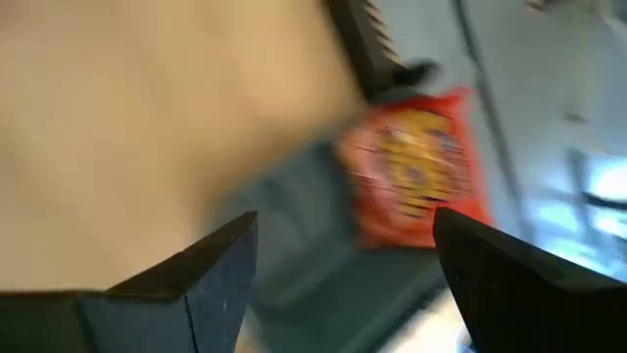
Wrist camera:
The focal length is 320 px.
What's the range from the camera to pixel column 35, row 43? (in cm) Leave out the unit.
19
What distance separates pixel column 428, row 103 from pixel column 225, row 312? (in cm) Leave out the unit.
21
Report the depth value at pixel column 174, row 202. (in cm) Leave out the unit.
24
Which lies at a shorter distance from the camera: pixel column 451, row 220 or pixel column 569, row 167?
pixel column 451, row 220
